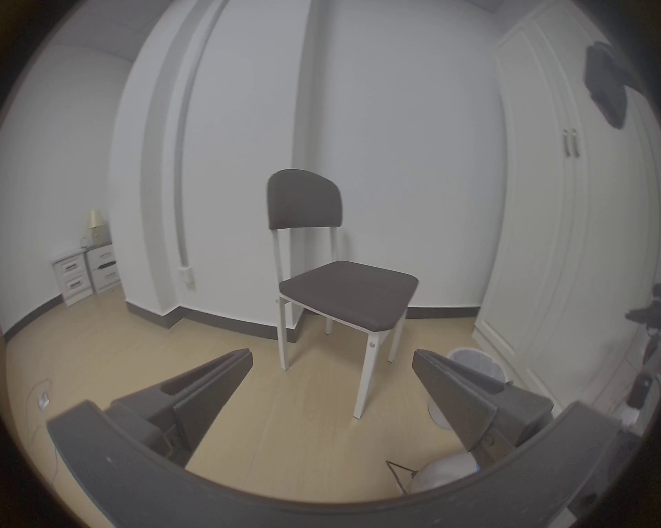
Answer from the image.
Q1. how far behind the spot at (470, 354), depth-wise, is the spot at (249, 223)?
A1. Looks like 9.2 inches.

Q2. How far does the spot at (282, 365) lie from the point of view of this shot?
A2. The spot at (282, 365) sits about 27.4 inches away.

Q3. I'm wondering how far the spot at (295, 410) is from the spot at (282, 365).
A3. They're about 8.4 inches apart.

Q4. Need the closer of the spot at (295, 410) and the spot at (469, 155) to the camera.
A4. The spot at (295, 410) sits closer.

